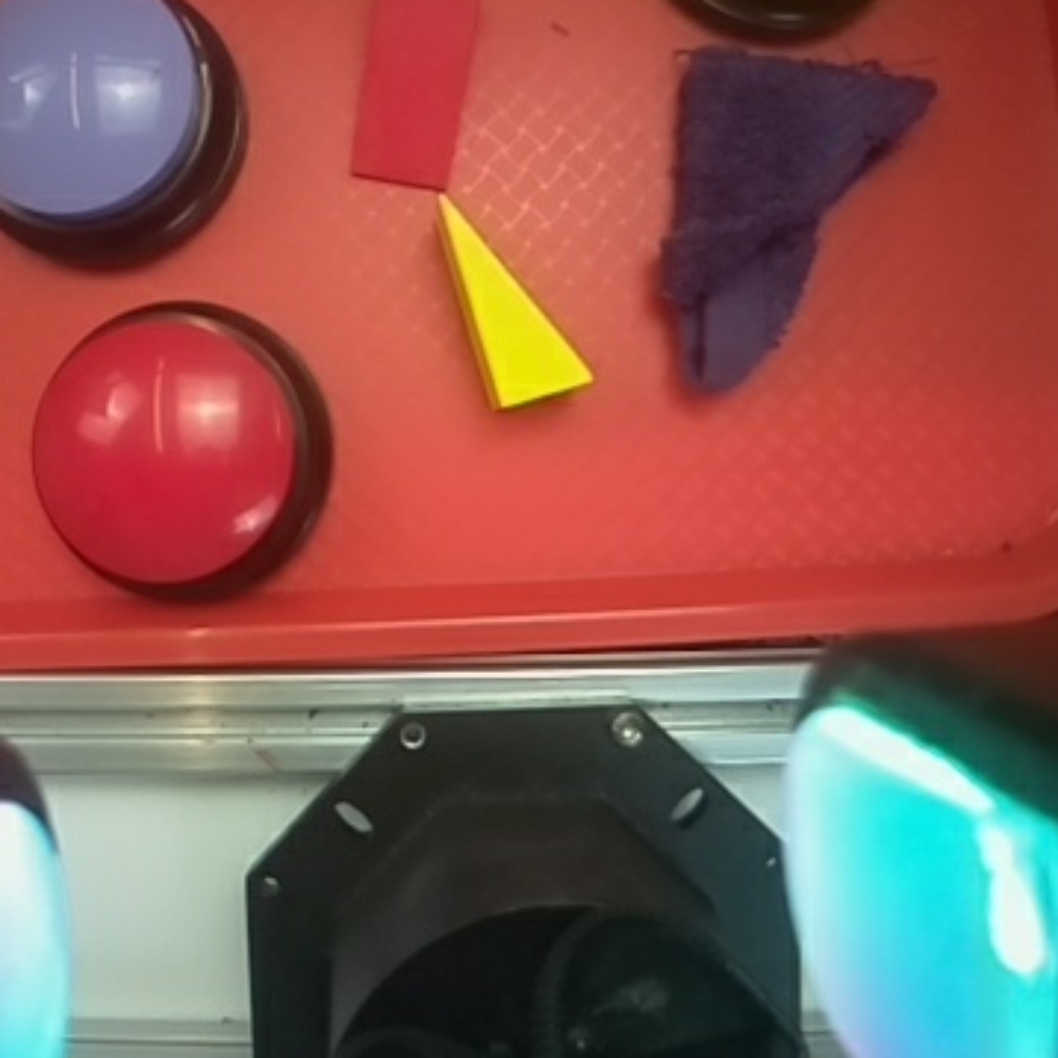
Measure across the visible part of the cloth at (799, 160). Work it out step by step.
True size ~ 8.5 cm
Endpoints: (780, 339), (810, 61)
Size in pixels = sqrt((810 - 780)**2 + (339 - 61)**2) = 280 px
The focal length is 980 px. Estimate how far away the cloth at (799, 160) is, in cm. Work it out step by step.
Distance from the camera = focal length * true size / size in pixels = 980 * 8.5 / 280 = 29.8 cm
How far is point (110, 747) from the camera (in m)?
0.29
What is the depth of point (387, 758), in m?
0.27
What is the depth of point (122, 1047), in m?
0.28
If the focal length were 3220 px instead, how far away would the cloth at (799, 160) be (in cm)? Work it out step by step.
Distance from the camera = focal length * true size / size in pixels = 3220 * 8.5 / 280 = 97.8 cm
